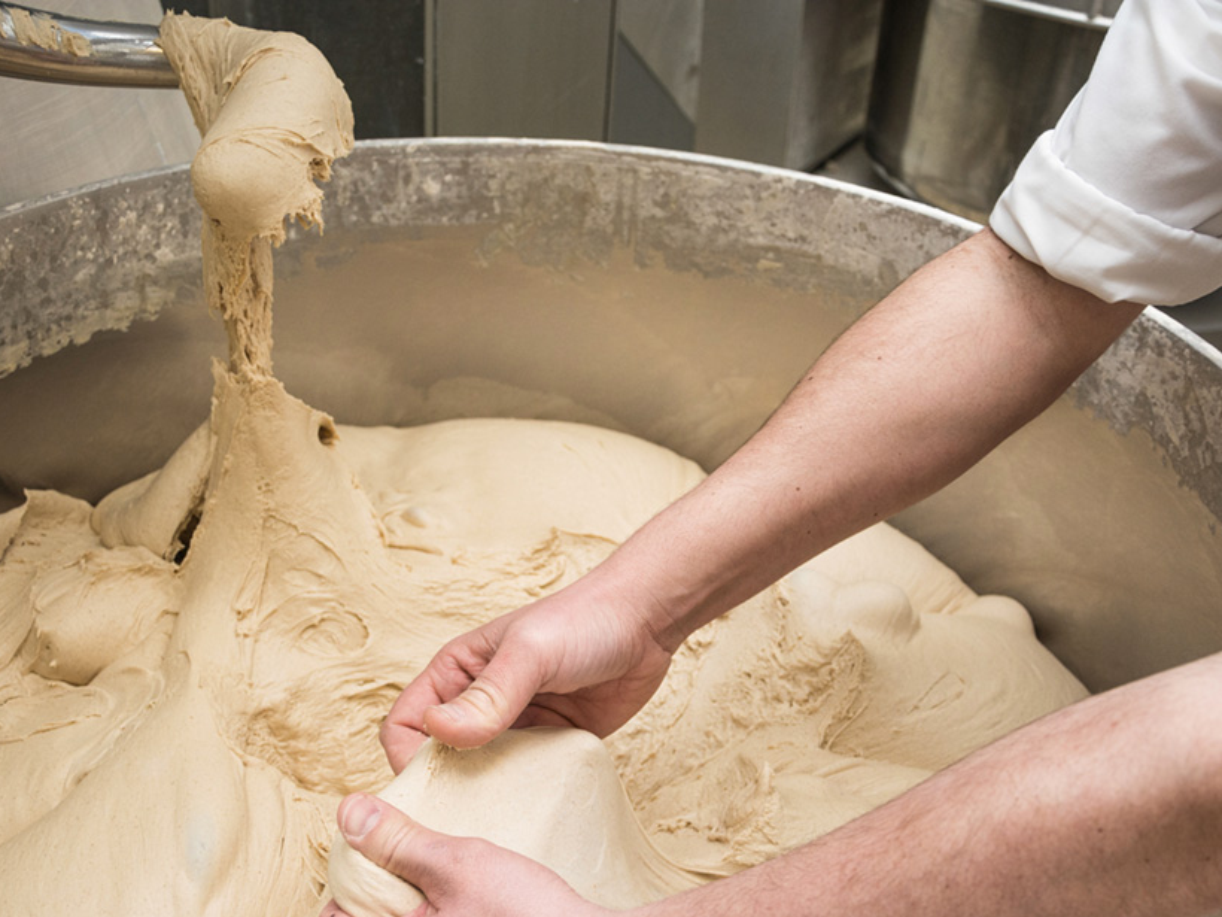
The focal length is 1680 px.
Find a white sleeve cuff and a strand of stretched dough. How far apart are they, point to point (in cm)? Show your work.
White sleeve cuff: at (1112, 236), depth ≈ 93.0 cm
Strand of stretched dough: at (254, 160), depth ≈ 93.7 cm
Gap across the image ≈ 47.7 cm
Depth gap = 93.7 − 93.0 = 0.7 cm
Distance = √(gap across the image² + depth gap²) = √(47.7² + 0.7²) = 47.7 cm
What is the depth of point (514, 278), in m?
1.34
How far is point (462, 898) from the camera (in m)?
0.81
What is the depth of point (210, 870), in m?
0.97
